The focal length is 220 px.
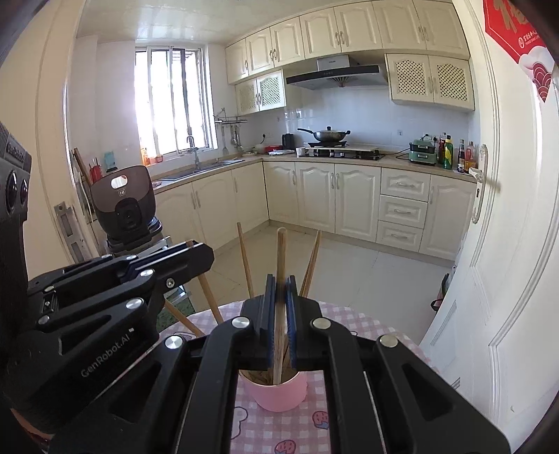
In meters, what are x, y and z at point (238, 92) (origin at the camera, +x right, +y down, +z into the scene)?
(-0.507, -1.685, 2.283)

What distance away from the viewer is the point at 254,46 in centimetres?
174.4

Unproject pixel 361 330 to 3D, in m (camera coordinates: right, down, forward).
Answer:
(0.148, 0.184, 0.335)

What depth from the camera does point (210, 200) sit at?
69.00 inches

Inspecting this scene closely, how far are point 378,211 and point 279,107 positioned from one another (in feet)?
4.894

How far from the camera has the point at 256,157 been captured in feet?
7.069

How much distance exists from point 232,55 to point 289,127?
1213 mm

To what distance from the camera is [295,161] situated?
75.70 inches

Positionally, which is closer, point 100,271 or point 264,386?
point 100,271

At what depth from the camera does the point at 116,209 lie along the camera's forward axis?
25.57 inches

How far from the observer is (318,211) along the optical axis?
1.998 meters

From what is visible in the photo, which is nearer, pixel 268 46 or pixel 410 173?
pixel 410 173

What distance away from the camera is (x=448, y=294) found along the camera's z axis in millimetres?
625

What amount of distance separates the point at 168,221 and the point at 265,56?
6.233ft

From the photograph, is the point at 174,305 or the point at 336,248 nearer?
the point at 174,305

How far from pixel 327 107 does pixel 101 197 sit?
2.176m

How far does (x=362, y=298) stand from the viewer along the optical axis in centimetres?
128.9
